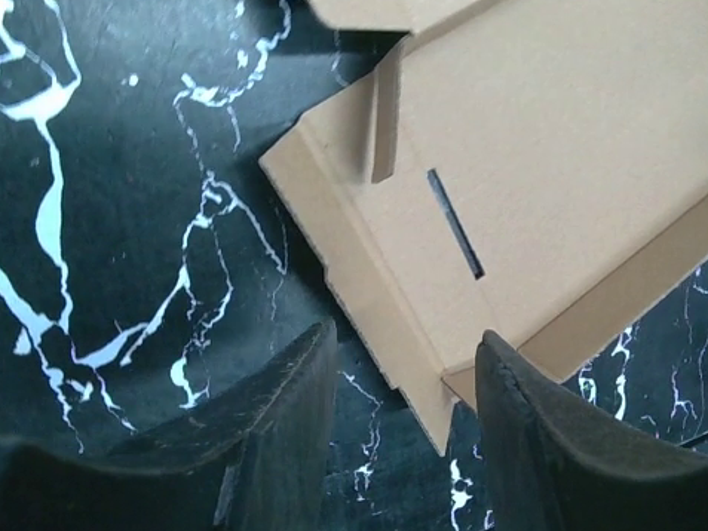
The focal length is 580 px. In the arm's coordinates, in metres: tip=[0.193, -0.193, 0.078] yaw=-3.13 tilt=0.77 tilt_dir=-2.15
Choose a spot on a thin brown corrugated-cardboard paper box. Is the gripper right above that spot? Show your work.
Thin brown corrugated-cardboard paper box: at (615, 77)
Where the gripper would land: (342, 296)
Offset right in the picture ~ 0.130 m
Offset up in the picture ~ 0.070 m
Picture right, in the arm's axes = (cos(yaw), sin(yaw)) = (cos(-3.13), sin(-3.13)) = (-1.000, -0.012)
Picture up, in the arm's axes = (-sin(yaw), cos(yaw)) = (0.012, -1.000)
Move = offset right * picture right + offset up * picture up = 0.130 * (-1.000, -0.012) + 0.070 * (0.012, -1.000) = (-0.129, -0.072) m
Target = tip + move = (0.193, -0.193) + (-0.129, -0.072) = (0.064, -0.265) m
Length of the move = sqrt((-0.129)**2 + (-0.072)**2) = 0.148 m
Lined up (within 0.02 m)? 0.148 >= 0.02, so no
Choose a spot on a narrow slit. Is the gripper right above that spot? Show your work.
Narrow slit: at (437, 184)
Where the gripper would land: (342, 296)
Offset right in the picture ~ 0.045 m
Offset up in the picture ~ 0.030 m
Picture right, in the arm's axes = (cos(yaw), sin(yaw)) = (cos(-3.13), sin(-3.13)) = (-1.000, -0.012)
Picture up, in the arm's axes = (-sin(yaw), cos(yaw)) = (0.012, -1.000)
Move = offset right * picture right + offset up * picture up = 0.045 * (-1.000, -0.012) + 0.030 * (0.012, -1.000) = (-0.045, -0.031) m
Target = tip + move = (0.193, -0.193) + (-0.045, -0.031) = (0.148, -0.224) m
Length of the move = sqrt((-0.045)**2 + (-0.031)**2) = 0.055 m
Lined up (within 0.02 m)? 0.055 >= 0.02, so no
